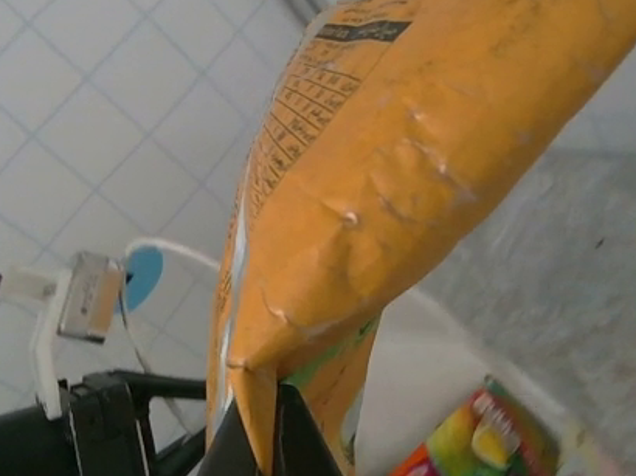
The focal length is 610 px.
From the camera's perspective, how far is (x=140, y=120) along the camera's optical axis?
0.621 m

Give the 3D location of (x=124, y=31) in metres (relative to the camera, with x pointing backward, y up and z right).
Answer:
(-0.593, 0.211, -0.197)

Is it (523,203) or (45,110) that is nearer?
(45,110)

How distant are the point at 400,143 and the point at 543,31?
23 millimetres

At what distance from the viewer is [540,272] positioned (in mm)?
604

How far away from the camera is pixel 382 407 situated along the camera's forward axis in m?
0.415

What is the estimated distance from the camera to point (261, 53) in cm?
70.0

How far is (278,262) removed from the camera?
0.091 metres

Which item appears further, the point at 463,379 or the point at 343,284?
the point at 463,379

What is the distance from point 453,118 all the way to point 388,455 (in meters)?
0.370

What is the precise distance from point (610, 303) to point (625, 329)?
0.095 feet

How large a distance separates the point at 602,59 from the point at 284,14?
0.677 m

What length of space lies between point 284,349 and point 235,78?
0.635 m

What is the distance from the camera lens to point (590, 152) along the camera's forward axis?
2.167ft

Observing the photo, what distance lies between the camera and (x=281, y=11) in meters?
0.706

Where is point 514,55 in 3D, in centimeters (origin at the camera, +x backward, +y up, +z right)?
(-8.1, 2.4, 2.6)

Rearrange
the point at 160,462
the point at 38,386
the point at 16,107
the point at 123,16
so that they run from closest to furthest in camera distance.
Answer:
the point at 38,386
the point at 160,462
the point at 16,107
the point at 123,16

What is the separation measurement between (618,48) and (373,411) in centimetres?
36.4

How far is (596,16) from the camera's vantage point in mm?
79

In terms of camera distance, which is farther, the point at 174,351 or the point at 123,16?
the point at 174,351

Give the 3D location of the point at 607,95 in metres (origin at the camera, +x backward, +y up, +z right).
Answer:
(-0.597, 0.137, 0.274)

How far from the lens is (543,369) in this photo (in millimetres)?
543

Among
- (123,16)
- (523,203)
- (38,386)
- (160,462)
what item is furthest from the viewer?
(523,203)
